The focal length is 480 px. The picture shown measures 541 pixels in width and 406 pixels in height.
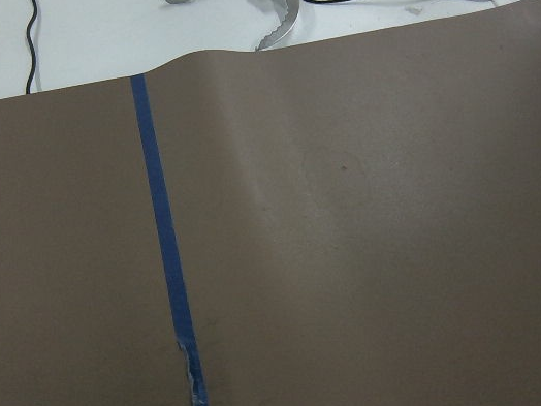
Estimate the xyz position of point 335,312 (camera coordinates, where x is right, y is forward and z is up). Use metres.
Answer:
(0.036, 0.271, -0.061)

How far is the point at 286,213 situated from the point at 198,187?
2.32 inches

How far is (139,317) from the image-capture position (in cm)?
26.8

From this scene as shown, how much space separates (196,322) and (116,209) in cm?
9.0

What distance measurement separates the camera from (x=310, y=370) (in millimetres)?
256

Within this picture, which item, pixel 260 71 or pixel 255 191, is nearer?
pixel 255 191

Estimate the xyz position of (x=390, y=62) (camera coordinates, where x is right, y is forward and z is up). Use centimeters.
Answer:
(9.1, 36.5, 10.7)

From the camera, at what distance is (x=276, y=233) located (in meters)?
0.293

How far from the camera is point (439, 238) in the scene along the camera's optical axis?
0.967 feet

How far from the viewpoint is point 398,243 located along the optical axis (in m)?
0.293

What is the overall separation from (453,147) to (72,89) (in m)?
0.273

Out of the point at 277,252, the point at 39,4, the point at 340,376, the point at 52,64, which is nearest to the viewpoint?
the point at 340,376

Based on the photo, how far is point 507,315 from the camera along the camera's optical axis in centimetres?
27.2

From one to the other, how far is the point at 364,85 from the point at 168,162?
154 millimetres

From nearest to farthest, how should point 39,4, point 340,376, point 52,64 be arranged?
point 340,376 < point 52,64 < point 39,4

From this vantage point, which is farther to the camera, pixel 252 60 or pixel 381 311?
pixel 252 60

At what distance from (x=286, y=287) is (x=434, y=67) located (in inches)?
8.21

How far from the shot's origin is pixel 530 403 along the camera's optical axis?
250 millimetres

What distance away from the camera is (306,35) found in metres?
0.531

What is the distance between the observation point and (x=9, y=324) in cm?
26.4

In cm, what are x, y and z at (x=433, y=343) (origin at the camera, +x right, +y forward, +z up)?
(8.9, 26.4, -7.7)

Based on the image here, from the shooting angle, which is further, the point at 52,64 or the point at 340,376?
the point at 52,64

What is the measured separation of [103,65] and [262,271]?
13.08 inches
